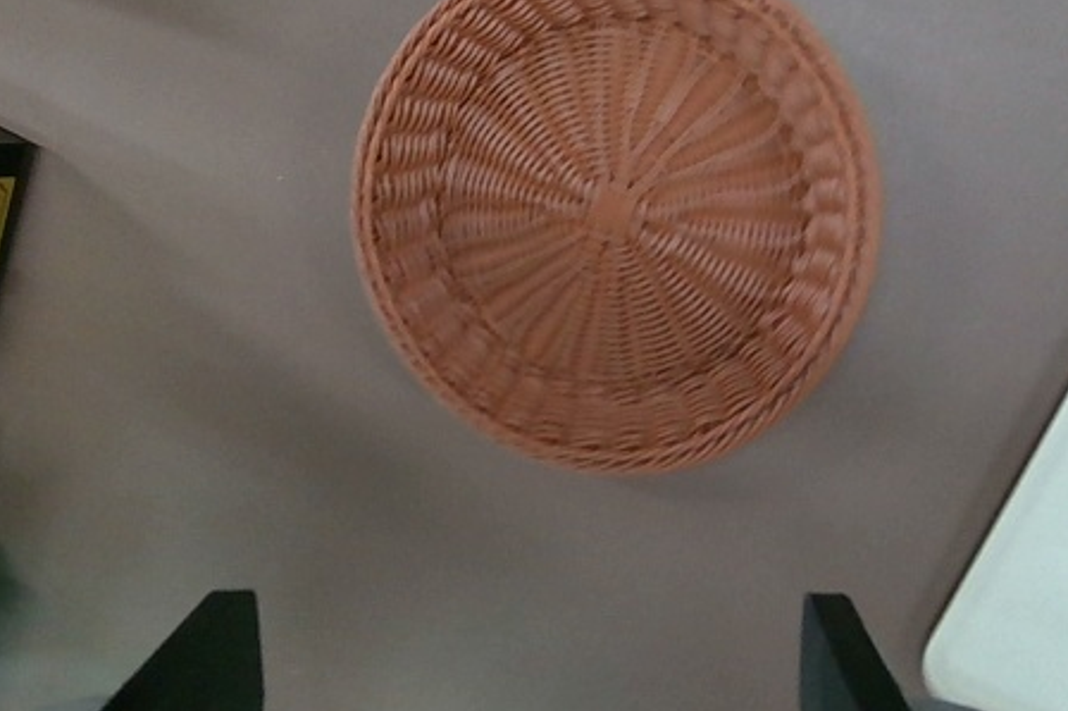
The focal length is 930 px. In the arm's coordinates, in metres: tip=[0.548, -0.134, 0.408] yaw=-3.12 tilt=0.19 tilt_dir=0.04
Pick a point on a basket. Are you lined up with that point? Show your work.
Basket: at (618, 201)
Spot straight below the gripper: (708, 284)
Gap right in the image ≈ -0.053 m
Gap up in the image ≈ 0.049 m
Image right, in the arm's axes = (cos(yaw), sin(yaw)) = (cos(-3.12), sin(-3.12)) = (-1.000, -0.022)
Image up, in the arm's axes = (-sin(yaw), cos(yaw)) = (0.022, -1.000)
Move = gap right · image right + gap up · image up = -0.053 · (-1.000, -0.022) + 0.049 · (0.022, -1.000) = (0.054, -0.048) m
New position = tip + move = (0.548, -0.134) + (0.054, -0.048) = (0.602, -0.182) m
Length of the move = √(0.054² + (-0.048)²) = 0.072 m
Lined up (within 0.02 m)? 0.072 ≥ 0.02, so no
